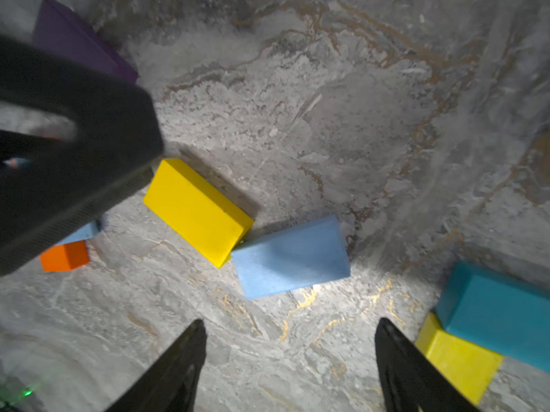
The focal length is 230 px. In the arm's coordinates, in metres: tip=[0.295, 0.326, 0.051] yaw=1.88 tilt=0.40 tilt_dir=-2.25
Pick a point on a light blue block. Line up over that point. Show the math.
Light blue block: at (297, 258)
Where the gripper would land: (311, 285)
Offset right in the picture ~ -0.005 m
Offset up in the picture ~ 0.021 m
Picture right, in the arm's axes = (cos(yaw), sin(yaw)) = (cos(1.88), sin(1.88)) = (-0.304, 0.953)
Picture up, in the arm's axes = (-sin(yaw), cos(yaw)) = (-0.953, -0.304)
Move = offset right * picture right + offset up * picture up = -0.005 * (-0.304, 0.953) + 0.021 * (-0.953, -0.304) = (-0.018, -0.011) m
Target = tip + move = (0.295, 0.326) + (-0.018, -0.011) = (0.277, 0.315) m
Distance to move = sqrt((-0.018)**2 + (-0.011)**2) = 0.021 m
Lined up before moving (within 0.02 m)? 0.021 >= 0.02, so no
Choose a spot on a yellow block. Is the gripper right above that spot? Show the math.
Yellow block: at (187, 202)
Where the gripper would land: (311, 285)
Offset right in the picture ~ -0.067 m
Offset up in the picture ~ 0.046 m
Picture right, in the arm's axes = (cos(yaw), sin(yaw)) = (cos(1.88), sin(1.88)) = (-0.304, 0.953)
Picture up, in the arm's axes = (-sin(yaw), cos(yaw)) = (-0.953, -0.304)
Move = offset right * picture right + offset up * picture up = -0.067 * (-0.304, 0.953) + 0.046 * (-0.953, -0.304) = (-0.023, -0.078) m
Target = tip + move = (0.295, 0.326) + (-0.023, -0.078) = (0.272, 0.248) m
Distance to move = sqrt((-0.023)**2 + (-0.078)**2) = 0.081 m
Lined up (within 0.02 m)? 0.081 >= 0.02, so no
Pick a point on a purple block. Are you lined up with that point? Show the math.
Purple block: at (63, 35)
Where the gripper would land: (311, 285)
Offset right in the picture ~ -0.139 m
Offset up in the picture ~ 0.133 m
Picture right, in the arm's axes = (cos(yaw), sin(yaw)) = (cos(1.88), sin(1.88)) = (-0.304, 0.953)
Picture up, in the arm's axes = (-sin(yaw), cos(yaw)) = (-0.953, -0.304)
Move = offset right * picture right + offset up * picture up = -0.139 * (-0.304, 0.953) + 0.133 * (-0.953, -0.304) = (-0.084, -0.173) m
Target = tip + move = (0.295, 0.326) + (-0.084, -0.173) = (0.211, 0.153) m
Distance to move = sqrt((-0.084)**2 + (-0.173)**2) = 0.192 m
Lined up (within 0.02 m)? 0.192 >= 0.02, so no
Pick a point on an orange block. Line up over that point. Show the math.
Orange block: at (65, 256)
Where the gripper would land: (311, 285)
Offset right in the picture ~ -0.172 m
Offset up in the picture ~ 0.006 m
Picture right, in the arm's axes = (cos(yaw), sin(yaw)) = (cos(1.88), sin(1.88)) = (-0.304, 0.953)
Picture up, in the arm's axes = (-sin(yaw), cos(yaw)) = (-0.953, -0.304)
Move = offset right * picture right + offset up * picture up = -0.172 * (-0.304, 0.953) + 0.006 * (-0.953, -0.304) = (0.047, -0.166) m
Target = tip + move = (0.295, 0.326) + (0.047, -0.166) = (0.342, 0.160) m
Distance to move = sqrt(0.047**2 + (-0.166)**2) = 0.173 m
Lined up before moving (within 0.02 m)? 0.173 >= 0.02, so no
